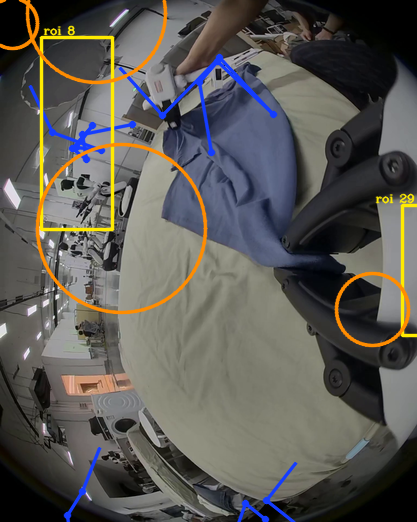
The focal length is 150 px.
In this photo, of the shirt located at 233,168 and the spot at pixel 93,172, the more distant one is the spot at pixel 93,172.
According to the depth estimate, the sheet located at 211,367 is 235mm from the camera.
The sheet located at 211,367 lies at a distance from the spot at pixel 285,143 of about 367mm.
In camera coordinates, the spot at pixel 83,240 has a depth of 2877mm.
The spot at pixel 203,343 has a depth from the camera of 258mm.
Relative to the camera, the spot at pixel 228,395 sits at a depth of 196mm.
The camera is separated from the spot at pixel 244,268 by 219mm.
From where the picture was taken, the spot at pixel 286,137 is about 149mm away.
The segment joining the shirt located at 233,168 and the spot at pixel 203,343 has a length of 315mm.
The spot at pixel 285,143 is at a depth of 148mm.
